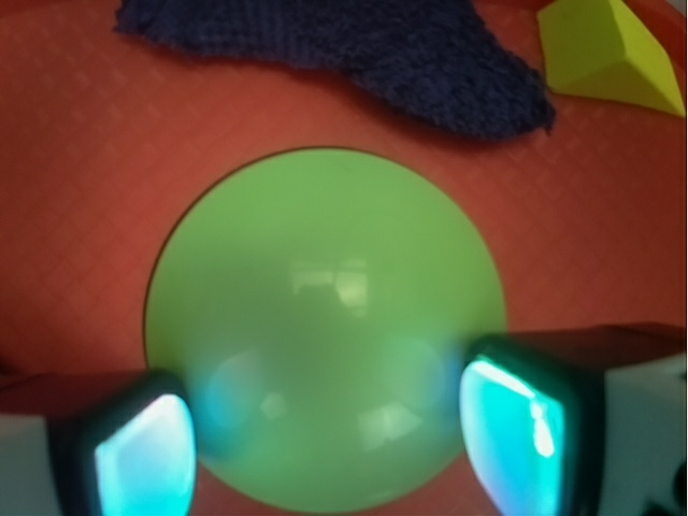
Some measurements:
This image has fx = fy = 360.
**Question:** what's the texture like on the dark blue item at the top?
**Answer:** It has a fuzzy, looped texture like terry cloth.

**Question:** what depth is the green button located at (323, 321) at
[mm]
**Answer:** 65 millimetres.

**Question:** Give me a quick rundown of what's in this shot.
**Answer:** A round, shiny green object sits on a red surface between two glowing gripper fingertips, with a dark blue fabric item and a yellow angular block near the top.

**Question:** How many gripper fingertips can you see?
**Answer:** Two

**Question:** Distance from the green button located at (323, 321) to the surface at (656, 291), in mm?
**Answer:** 116 millimetres.

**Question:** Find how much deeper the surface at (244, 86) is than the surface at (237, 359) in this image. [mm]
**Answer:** 38 millimetres.

